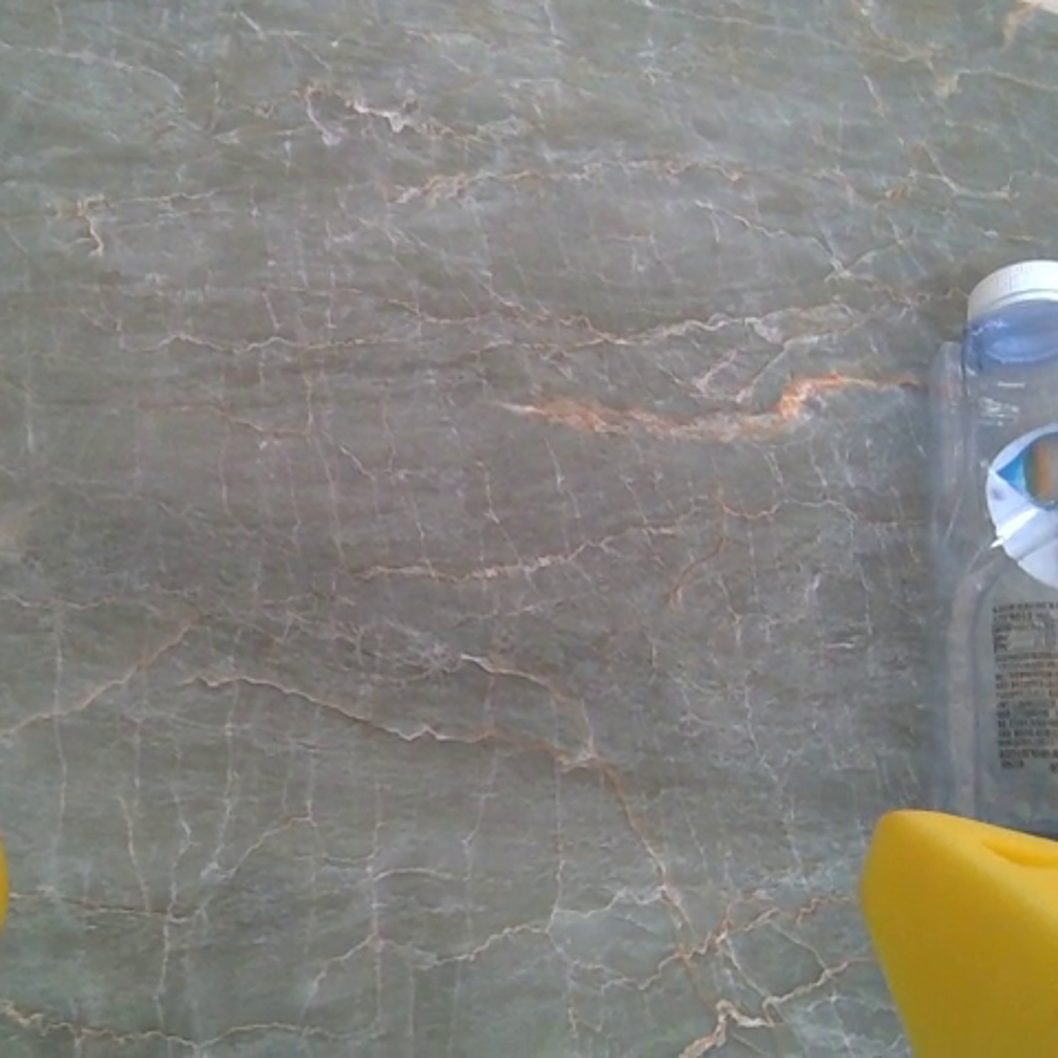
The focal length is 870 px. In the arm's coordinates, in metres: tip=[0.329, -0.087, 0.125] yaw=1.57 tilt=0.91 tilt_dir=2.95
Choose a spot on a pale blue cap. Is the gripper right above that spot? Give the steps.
Pale blue cap: at (1028, 287)
Spot straight below the gripper: (315, 893)
Offset right in the picture ≈ 0.207 m
Offset up in the picture ≈ 0.173 m
Picture right, in the arm's axes = (cos(yaw), sin(yaw)) = (cos(1.57), sin(1.57)) = (0.001, 1.000)
Picture up, in the arm's axes = (-sin(yaw), cos(yaw)) = (-1.000, 0.001)
Move = offset right × picture right + offset up × picture up = 0.207 × (0.001, 1.000) + 0.173 × (-1.000, 0.001) = (-0.173, 0.207) m
Goal = tip + move = (0.329, -0.087) + (-0.173, 0.207) = (0.156, 0.120) m
Distance to move = √((-0.173)² + 0.207²) = 0.270 m
Lined up (within 0.02 m)? 0.270 ≥ 0.02, so no
